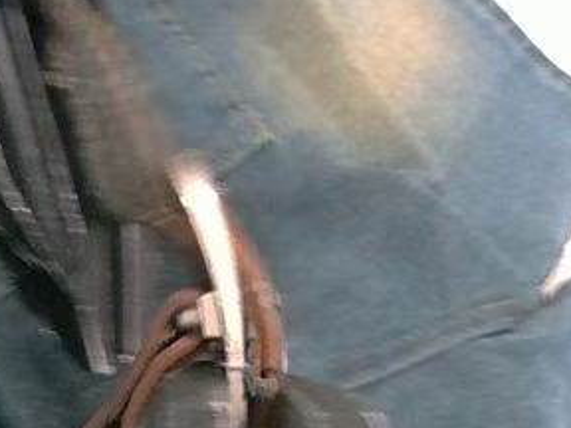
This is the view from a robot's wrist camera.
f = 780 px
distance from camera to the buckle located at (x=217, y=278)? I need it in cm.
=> 10.1cm or so.
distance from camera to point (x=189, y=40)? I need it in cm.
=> 27.9cm or so.
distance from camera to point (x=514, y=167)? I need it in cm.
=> 33.2cm or so.
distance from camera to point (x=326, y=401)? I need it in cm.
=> 8.5cm or so.
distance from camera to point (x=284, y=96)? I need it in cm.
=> 28.8cm or so.
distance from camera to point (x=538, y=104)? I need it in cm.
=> 36.9cm or so.
